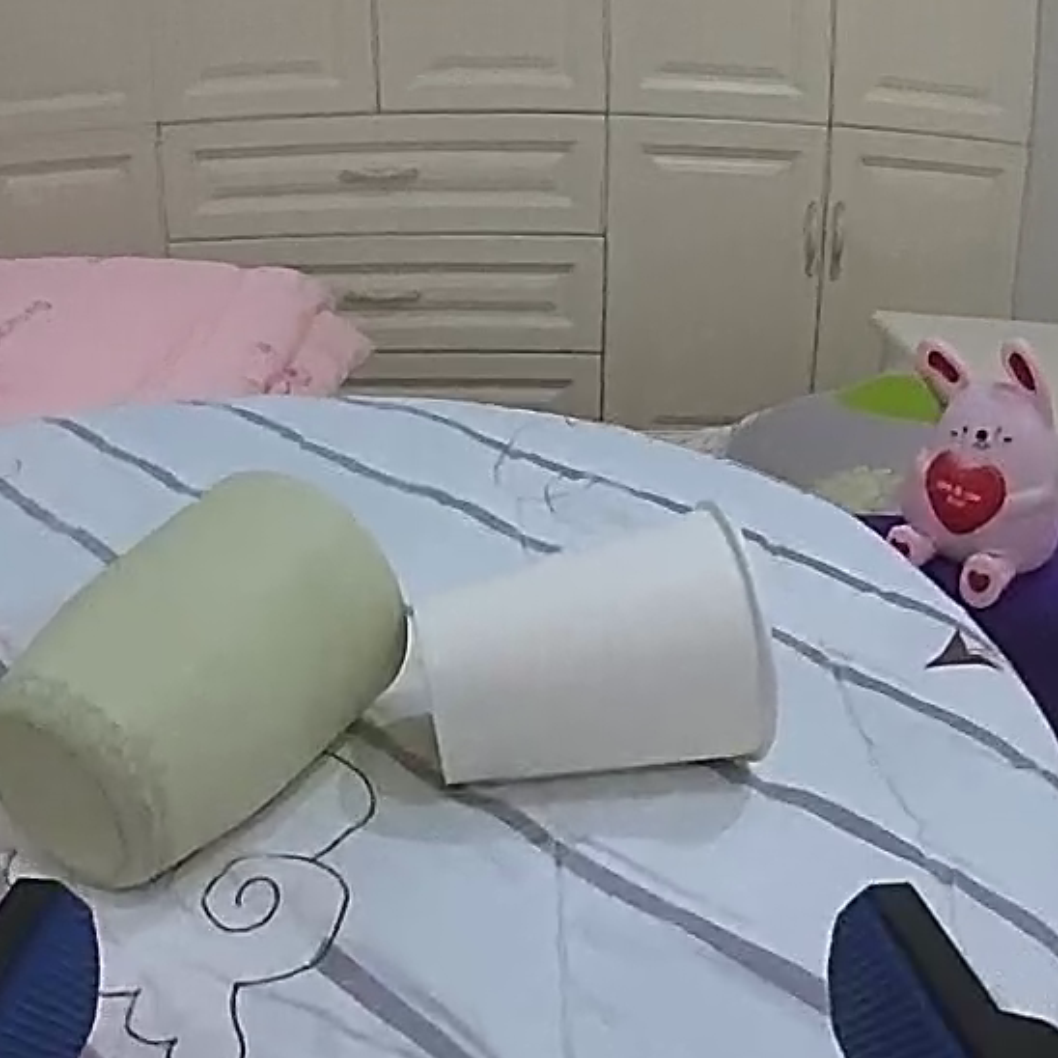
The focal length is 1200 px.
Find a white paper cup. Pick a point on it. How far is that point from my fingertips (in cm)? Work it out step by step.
Where the fingertips would meet: pixel (467, 922), depth ~ 12.9 cm
White paper cup: pixel (603, 663), depth ~ 29.6 cm
Forward = object depth - fingertip depth = 29.6 - 12.9 = 16.7 cm
Right of the fingertips ~ 3.5 cm
Down from the fingertips ~ -1.9 cm
Straight-line distance = sqrt(forward**2 + right**2 + down**2) = sqrt(16.7**2 + 3.5**2 + (-1.9)**2) = 17.2 cm
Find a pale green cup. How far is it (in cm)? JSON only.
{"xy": [192, 678], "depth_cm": 27.4}
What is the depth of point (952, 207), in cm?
195.9
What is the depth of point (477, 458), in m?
0.531
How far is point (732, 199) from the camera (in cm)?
198.5
